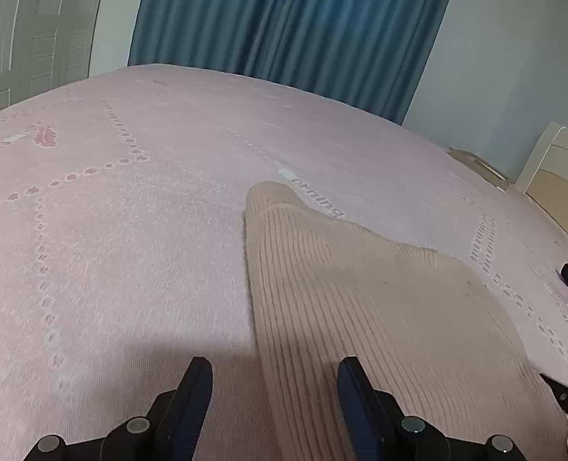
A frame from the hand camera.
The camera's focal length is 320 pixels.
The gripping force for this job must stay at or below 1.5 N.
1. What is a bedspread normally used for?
Covering a bed.
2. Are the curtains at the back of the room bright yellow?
No, the curtains are blue-teal.
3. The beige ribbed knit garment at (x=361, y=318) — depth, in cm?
16.5
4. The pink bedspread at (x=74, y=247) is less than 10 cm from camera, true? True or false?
false
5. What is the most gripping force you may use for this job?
You may use at most 1.5 N of gripping force.
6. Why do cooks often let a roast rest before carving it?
Resting helps the meat hold on to its juices when it is cut.
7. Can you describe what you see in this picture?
A beige ribbed piece of fabric lies on a bed with a pale pink cover, with black gripper fingers in the foreground and a curtain behind.
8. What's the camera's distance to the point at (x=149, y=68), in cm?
118.1
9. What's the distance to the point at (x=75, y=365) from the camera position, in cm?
15.6
